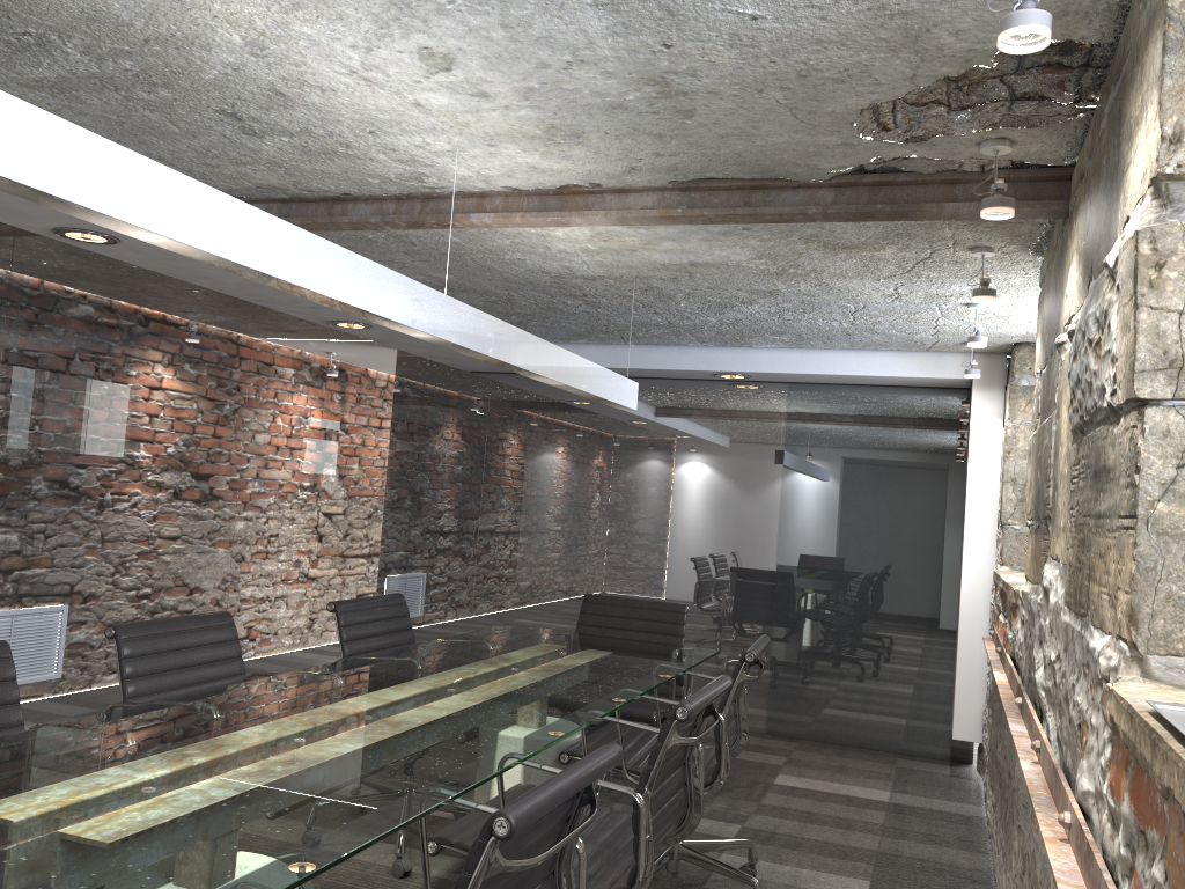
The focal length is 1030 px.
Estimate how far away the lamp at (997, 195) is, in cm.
239.3
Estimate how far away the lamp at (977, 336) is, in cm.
412.8
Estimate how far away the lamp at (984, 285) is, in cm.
330.6
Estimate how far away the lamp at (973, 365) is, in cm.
499.5
